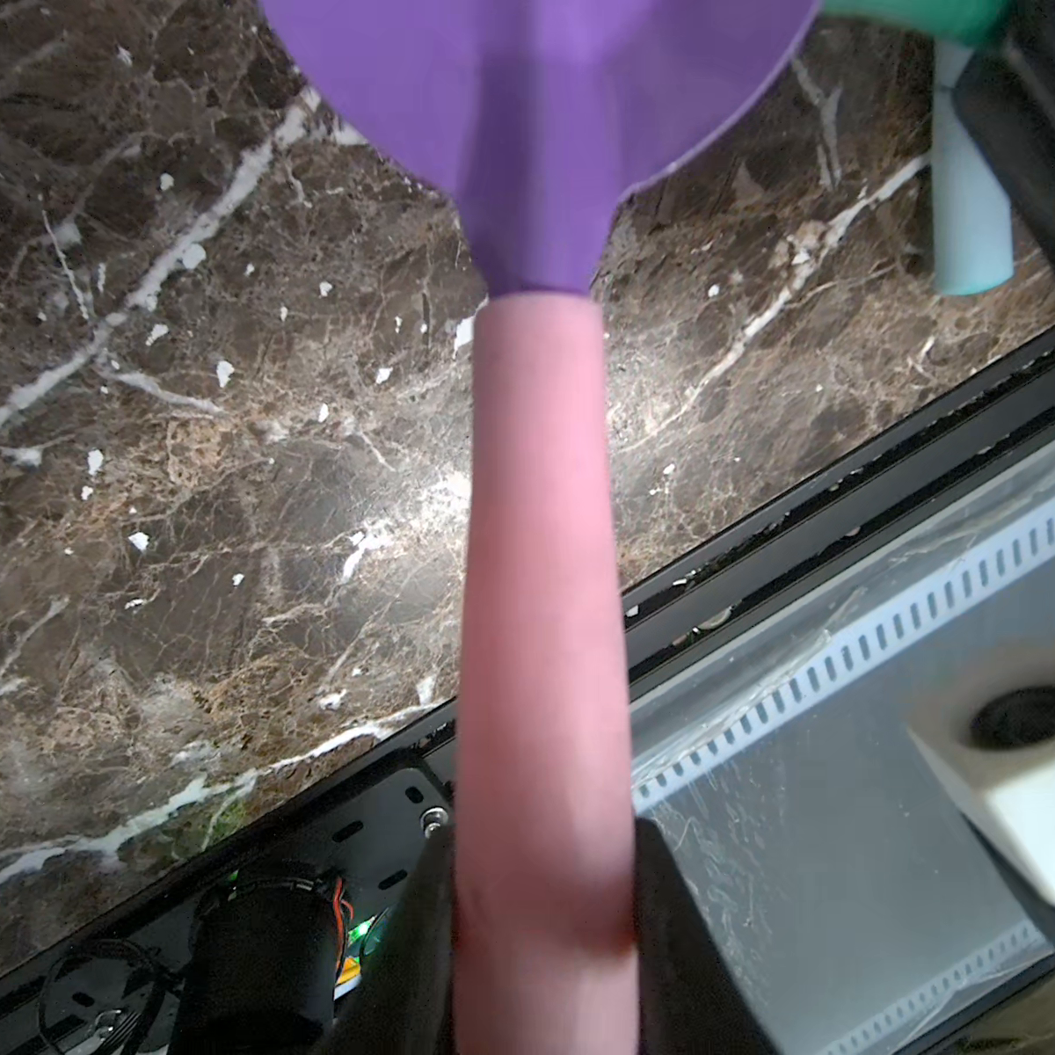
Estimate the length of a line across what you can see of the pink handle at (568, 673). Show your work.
Actual size ≈ 2.0 cm
Edges: (462, 673), (626, 673)
Apparent size = 626 − 462 = 164 px
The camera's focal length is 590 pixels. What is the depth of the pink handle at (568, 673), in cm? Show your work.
Distance = focal length × actual size ÷ apparent size = 590 × 2.0 ÷ 164 = 7.2 cm
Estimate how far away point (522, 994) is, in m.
0.068
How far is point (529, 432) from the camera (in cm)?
7.2
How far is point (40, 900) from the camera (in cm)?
26.7
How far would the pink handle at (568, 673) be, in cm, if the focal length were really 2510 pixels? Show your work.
Distance = focal length × actual size ÷ apparent size = 2510 × 2.0 ÷ 164 = 30.6 cm
